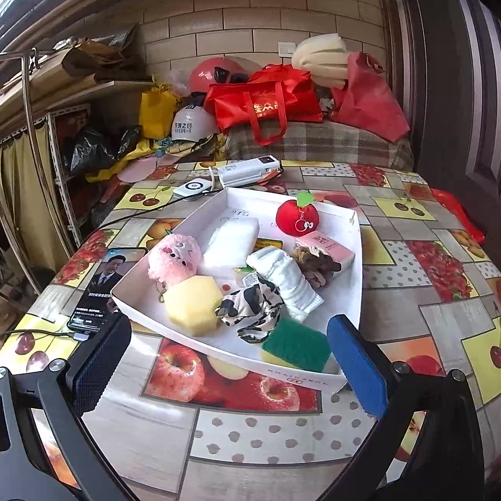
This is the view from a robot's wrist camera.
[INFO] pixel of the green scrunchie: green scrunchie not visible
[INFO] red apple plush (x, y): (297, 218)
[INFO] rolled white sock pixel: (288, 279)
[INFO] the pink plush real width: 2.9in
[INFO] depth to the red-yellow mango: not found
